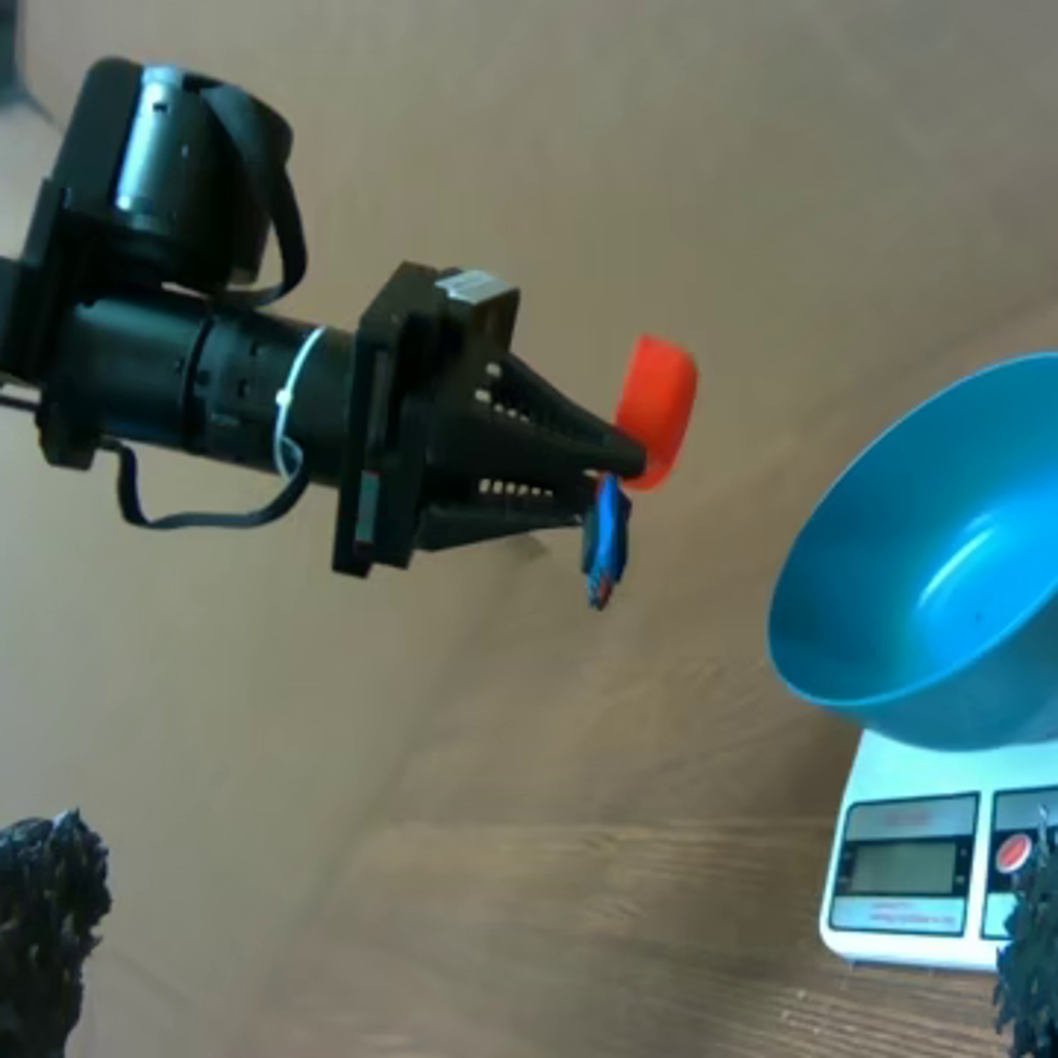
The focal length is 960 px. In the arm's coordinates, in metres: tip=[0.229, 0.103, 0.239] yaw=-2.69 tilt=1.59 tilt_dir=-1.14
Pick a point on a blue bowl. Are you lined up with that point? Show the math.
Blue bowl: pixel (991, 553)
Where the gripper would land if it went straight down: below the image
Error right in the image ≈ 0.050 m
Error up in the image ≈ 0.308 m
Image right, in the arm's axes = (cos(yaw), sin(yaw)) = (cos(-2.69), sin(-2.69)) = (-0.900, -0.436)
Image up, in the arm's axes = (-sin(yaw), cos(yaw)) = (0.436, -0.900)
Move = error right × image right + error up × image up = 0.050 × (-0.900, -0.436) + 0.308 × (0.436, -0.900) = (0.089, -0.299) m
Goal = tip + move = (0.229, 0.103) + (0.089, -0.299) = (0.318, -0.196) m
Length of the move = √(0.089² + (-0.299)²) = 0.312 m
Lined up (within 0.02 m)? 0.312 ≥ 0.02, so no
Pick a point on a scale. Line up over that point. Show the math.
Scale: pixel (944, 812)
Where the gripper would land if it went straight down: below the image
Error right in the image ≈ -0.031 m
Error up in the image ≈ 0.227 m
Image right, in the arm's axes = (cos(yaw), sin(yaw)) = (cos(-2.69), sin(-2.69)) = (-0.900, -0.436)
Image up, in the arm's axes = (-sin(yaw), cos(yaw)) = (0.436, -0.900)
Move = error right × image right + error up × image up = -0.031 × (-0.900, -0.436) + 0.227 × (0.436, -0.900) = (0.127, -0.191) m
Goal = tip + move = (0.229, 0.103) + (0.127, -0.191) = (0.356, -0.088) m
Length of the move = √(0.127² + (-0.191)²) = 0.229 m
Lined up before moving (within 0.02 m)? 0.229 ≥ 0.02, so no
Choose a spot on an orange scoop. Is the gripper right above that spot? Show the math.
Orange scoop: pixel (665, 371)
Where the gripper would land if it went straight down: below the image
Error right in the image ≈ 0.009 m
Error up in the image ≈ 0.290 m
Image right, in the arm's axes = (cos(yaw), sin(yaw)) = (cos(-2.69), sin(-2.69)) = (-0.900, -0.436)
Image up, in the arm's axes = (-sin(yaw), cos(yaw)) = (0.436, -0.900)
Move = error right × image right + error up × image up = 0.009 × (-0.900, -0.436) + 0.290 × (0.436, -0.900) = (0.118, -0.265) m
Goal = tip + move = (0.229, 0.103) + (0.118, -0.265) = (0.347, -0.162) m
Length of the move = √(0.118² + (-0.265)²) = 0.290 m
Lined up (within 0.02 m)? 0.290 ≥ 0.02, so no
